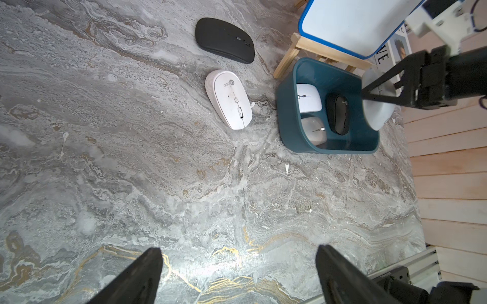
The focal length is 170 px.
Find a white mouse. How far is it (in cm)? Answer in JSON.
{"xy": [225, 91], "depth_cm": 26.2}
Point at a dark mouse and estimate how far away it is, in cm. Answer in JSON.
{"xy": [220, 38], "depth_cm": 28.7}
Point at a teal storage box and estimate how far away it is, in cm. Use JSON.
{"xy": [330, 79], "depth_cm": 36.4}
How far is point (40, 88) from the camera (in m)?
0.19
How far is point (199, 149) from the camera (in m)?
0.26
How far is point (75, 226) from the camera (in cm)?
18.5
